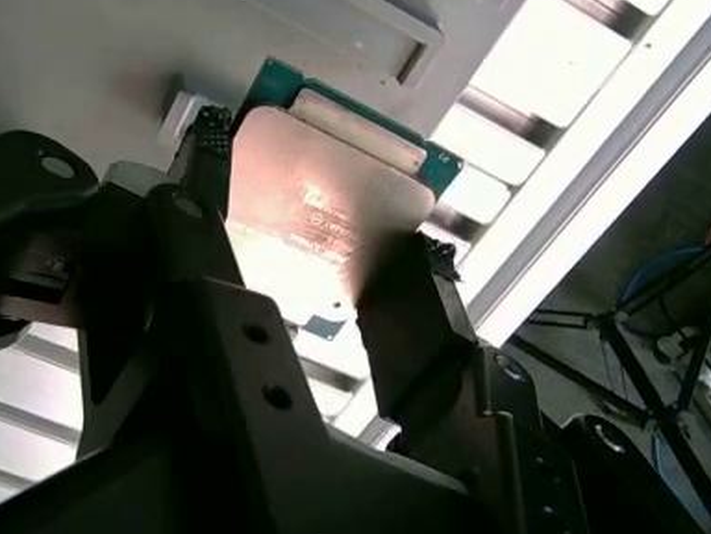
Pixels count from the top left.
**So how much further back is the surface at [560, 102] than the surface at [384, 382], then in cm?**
9.4 cm

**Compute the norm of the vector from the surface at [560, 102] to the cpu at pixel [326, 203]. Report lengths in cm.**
11.8 cm

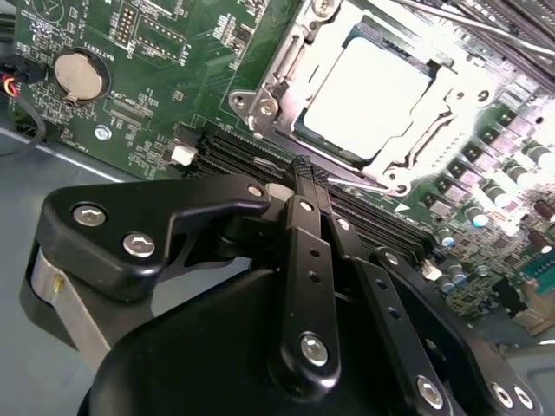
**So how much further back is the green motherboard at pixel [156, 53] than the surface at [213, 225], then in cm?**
4.0 cm

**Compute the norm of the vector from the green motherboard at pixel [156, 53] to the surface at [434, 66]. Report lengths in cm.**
11.8 cm

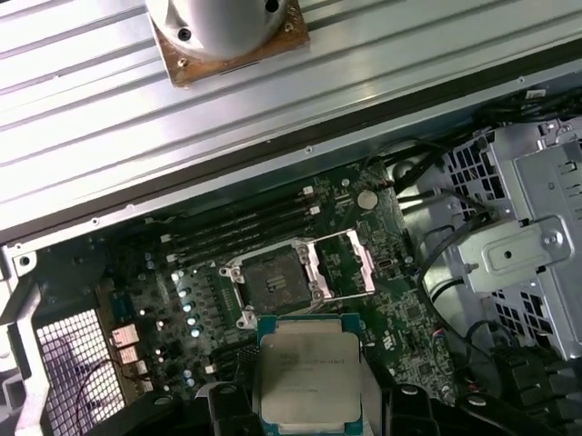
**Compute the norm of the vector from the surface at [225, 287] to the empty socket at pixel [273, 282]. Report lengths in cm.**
4.8 cm

